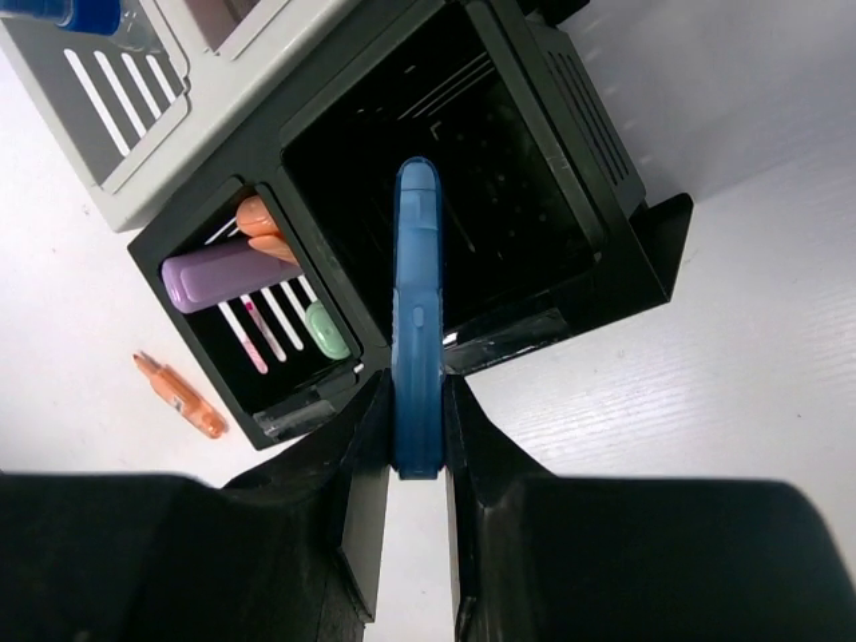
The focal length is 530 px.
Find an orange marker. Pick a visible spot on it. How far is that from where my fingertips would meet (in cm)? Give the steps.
Where the fingertips would meet: pixel (418, 384), depth ≈ 14.9 cm
Orange marker: pixel (165, 380), depth ≈ 47.0 cm
Ahead = object depth − fingertip depth = 47.0 − 14.9 = 32.1 cm
Right of the fingertips ≈ -24.1 cm
Down from the fingertips ≈ 3.8 cm
Straight-line distance = √(ahead² + right² + down²) = √(32.1² + (-24.1)² + 3.8²) = 40.3 cm
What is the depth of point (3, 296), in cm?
57.5
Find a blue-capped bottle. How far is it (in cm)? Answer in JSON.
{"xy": [121, 20], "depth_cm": 19.6}
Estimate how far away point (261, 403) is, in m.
0.23
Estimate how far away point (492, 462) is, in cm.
8.4
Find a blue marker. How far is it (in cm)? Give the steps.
Position in the image: (417, 294)
Edges: (417, 158), (417, 478)
Apparent size = 478 − 158 = 320 px
Actual size ≈ 8.3 cm
Depth = focal length × actual size / apparent size = 530 × 8.3 / 320 = 13.7 cm
